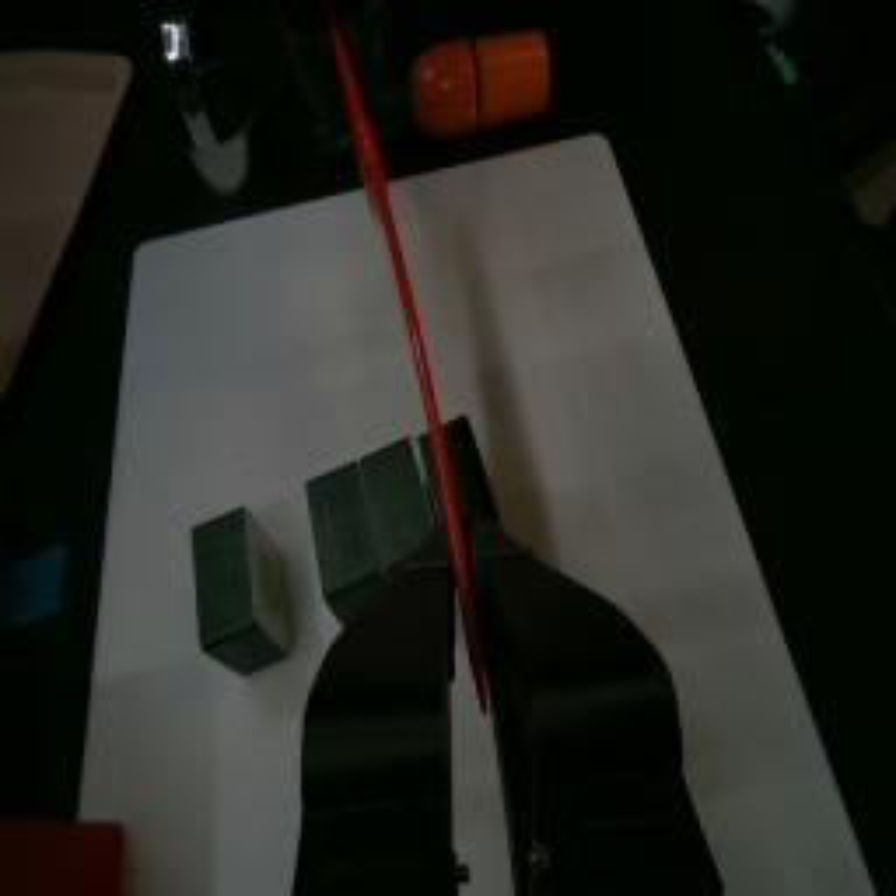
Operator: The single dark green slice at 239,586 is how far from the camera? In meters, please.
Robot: 0.167 meters
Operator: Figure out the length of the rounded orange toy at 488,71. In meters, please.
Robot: 0.064 meters
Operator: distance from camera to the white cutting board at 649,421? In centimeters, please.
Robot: 20.6 centimeters
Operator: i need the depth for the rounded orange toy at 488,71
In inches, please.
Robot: 9.5 inches
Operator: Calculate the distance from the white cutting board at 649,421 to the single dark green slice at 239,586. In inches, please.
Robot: 6.0 inches
